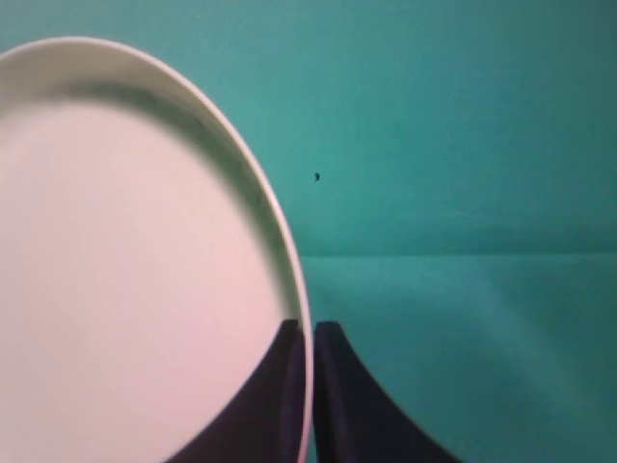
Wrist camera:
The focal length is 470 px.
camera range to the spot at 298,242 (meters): 0.24
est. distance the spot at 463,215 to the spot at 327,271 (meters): 0.08
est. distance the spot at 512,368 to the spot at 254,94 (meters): 0.19
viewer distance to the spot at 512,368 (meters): 0.24
